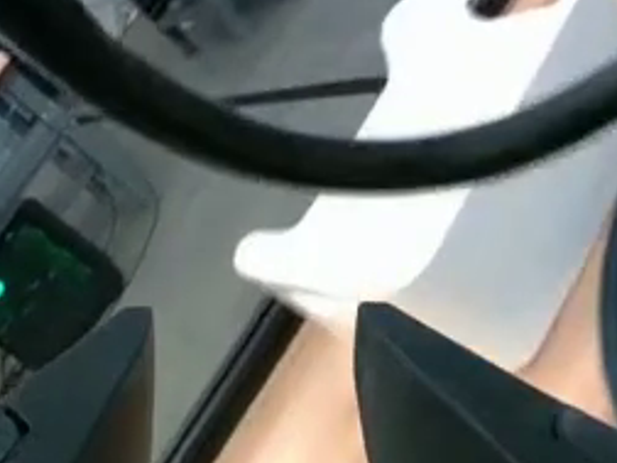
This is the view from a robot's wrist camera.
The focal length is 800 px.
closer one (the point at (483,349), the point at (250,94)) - the point at (483,349)
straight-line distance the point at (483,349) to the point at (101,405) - 29.3 cm
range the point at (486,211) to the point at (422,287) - 4.1 cm
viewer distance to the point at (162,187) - 318.7 cm
